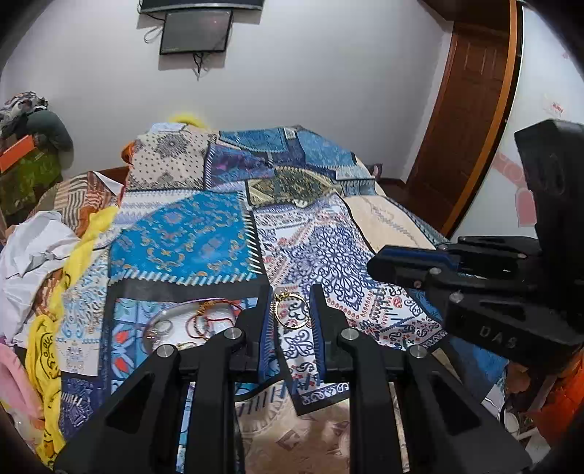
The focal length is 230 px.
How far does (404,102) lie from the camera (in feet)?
5.120

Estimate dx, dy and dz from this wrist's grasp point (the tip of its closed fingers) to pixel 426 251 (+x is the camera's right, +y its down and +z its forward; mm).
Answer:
(91, -24, 2)

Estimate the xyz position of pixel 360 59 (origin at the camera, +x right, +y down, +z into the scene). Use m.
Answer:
(0.493, -1.287, 1.214)

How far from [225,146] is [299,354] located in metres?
0.642

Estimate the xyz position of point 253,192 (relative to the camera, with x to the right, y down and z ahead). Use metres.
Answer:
(-0.085, -0.091, 0.470)

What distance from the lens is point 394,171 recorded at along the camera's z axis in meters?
2.103

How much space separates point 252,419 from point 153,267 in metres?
0.209

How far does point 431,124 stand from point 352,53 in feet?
3.463

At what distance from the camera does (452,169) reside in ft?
4.968

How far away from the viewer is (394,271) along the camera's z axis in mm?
130

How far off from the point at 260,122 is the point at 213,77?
1.502 ft

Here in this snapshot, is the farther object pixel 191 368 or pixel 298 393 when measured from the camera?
pixel 298 393

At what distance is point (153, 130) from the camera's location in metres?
0.543

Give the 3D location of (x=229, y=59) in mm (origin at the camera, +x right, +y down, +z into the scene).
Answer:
(-380, -1053, 1003)

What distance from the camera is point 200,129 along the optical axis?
0.671 metres

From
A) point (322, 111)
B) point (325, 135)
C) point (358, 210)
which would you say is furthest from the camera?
point (325, 135)

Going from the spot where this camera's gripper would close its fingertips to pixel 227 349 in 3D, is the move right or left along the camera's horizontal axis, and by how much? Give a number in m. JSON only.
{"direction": "left", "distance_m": 0.023}

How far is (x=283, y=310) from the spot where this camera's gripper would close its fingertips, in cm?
9.9

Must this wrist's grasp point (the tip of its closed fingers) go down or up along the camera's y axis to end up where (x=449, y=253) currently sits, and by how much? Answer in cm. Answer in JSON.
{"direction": "up", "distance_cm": 2.2}

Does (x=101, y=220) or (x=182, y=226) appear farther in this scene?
(x=101, y=220)

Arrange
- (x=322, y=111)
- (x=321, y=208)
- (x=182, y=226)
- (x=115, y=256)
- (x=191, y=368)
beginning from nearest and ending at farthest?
(x=191, y=368) < (x=115, y=256) < (x=182, y=226) < (x=321, y=208) < (x=322, y=111)

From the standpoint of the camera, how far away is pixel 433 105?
1579 millimetres

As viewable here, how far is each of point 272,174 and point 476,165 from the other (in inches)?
44.98

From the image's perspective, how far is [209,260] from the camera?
285 mm

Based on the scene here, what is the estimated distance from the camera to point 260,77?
1147 millimetres

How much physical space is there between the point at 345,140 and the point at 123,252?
1.771m

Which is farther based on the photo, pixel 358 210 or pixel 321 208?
pixel 358 210
